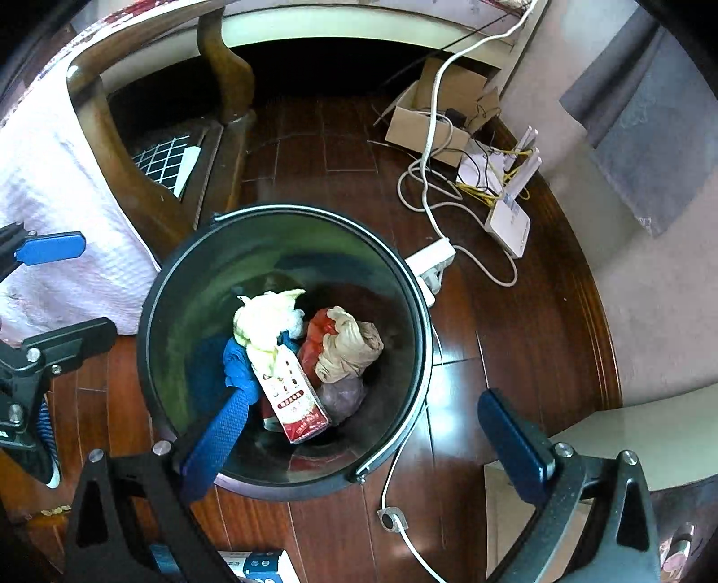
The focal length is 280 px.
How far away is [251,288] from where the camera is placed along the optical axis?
316 millimetres

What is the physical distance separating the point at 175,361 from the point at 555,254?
0.76 m

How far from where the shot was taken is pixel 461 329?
47.1 centimetres

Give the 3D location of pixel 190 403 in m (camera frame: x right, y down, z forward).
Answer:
(-0.162, 0.089, 0.213)

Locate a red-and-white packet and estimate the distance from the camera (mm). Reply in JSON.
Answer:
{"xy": [292, 398], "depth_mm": 292}

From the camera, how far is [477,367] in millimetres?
451

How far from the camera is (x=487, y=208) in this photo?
1.857ft

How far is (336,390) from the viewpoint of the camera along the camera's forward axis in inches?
12.39

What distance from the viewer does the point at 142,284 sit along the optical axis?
0.23 meters

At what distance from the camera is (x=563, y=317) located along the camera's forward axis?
510 mm

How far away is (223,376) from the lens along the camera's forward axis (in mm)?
302

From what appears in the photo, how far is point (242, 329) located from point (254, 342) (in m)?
0.02

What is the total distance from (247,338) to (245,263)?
8.9 cm

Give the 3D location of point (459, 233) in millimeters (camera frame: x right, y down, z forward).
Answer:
(204, -160, 538)

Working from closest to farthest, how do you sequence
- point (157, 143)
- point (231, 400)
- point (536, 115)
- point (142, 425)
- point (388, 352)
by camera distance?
1. point (231, 400)
2. point (388, 352)
3. point (142, 425)
4. point (157, 143)
5. point (536, 115)

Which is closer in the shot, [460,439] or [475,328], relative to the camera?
[460,439]

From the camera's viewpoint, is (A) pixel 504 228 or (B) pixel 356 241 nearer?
(B) pixel 356 241

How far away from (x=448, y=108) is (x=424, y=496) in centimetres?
96.9
